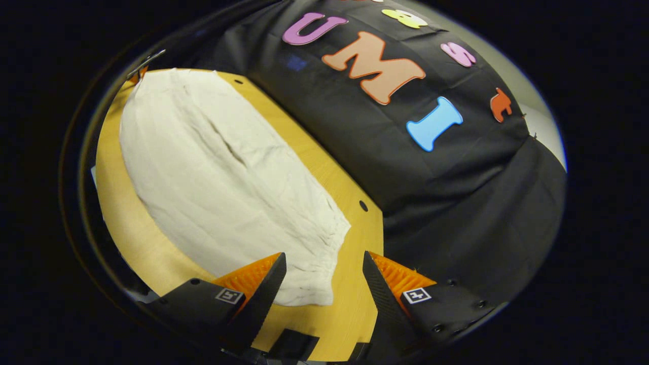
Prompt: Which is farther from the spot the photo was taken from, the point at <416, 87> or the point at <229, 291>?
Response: the point at <416, 87>

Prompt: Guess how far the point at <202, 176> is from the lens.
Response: 0.199 meters

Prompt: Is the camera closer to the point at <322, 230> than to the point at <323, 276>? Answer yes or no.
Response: no

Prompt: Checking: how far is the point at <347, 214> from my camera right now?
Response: 0.498 meters

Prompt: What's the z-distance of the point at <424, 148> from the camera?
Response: 0.598 meters

